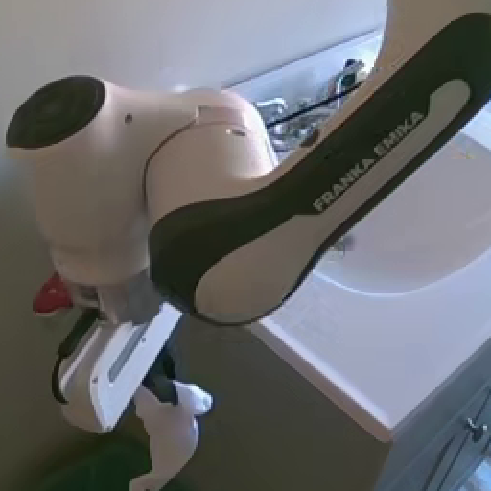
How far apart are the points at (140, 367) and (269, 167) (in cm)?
23.0
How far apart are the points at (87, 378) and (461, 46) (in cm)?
35.3
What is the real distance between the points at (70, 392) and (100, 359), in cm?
3.3
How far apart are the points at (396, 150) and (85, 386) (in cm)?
29.5
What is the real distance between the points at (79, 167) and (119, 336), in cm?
16.4
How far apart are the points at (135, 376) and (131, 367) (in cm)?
1.3
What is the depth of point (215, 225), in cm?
44.7
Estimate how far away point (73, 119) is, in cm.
47.9
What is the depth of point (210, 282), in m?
0.456
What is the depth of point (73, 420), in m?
0.608
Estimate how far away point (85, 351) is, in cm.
57.8
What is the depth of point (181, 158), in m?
0.497
